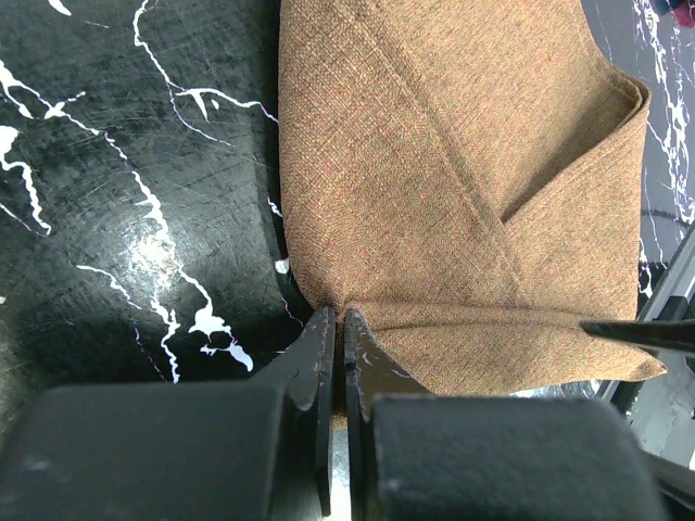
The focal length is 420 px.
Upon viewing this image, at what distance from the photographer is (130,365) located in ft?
0.388

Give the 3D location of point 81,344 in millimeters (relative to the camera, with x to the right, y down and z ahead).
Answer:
(-71, 21, 111)

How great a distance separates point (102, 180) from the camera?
11.4cm

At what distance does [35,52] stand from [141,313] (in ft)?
0.235

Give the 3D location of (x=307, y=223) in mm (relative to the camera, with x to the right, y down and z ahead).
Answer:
(-14, -14, 140)

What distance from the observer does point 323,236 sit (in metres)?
0.142

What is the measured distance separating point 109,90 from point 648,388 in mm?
371

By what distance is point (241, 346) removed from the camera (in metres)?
0.137

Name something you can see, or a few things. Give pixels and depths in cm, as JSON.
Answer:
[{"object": "olive-brown square fabric napkin", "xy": [434, 185], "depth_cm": 17.2}]

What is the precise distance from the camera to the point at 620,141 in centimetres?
23.3

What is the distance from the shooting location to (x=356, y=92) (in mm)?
145

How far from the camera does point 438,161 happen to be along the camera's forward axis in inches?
6.69

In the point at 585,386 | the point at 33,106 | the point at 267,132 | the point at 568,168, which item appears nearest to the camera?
the point at 33,106

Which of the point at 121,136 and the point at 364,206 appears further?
the point at 364,206

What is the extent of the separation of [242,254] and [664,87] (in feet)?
1.255

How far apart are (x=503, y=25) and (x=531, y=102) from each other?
42 millimetres

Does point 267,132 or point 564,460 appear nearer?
point 564,460

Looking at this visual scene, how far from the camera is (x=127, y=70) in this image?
0.387 ft
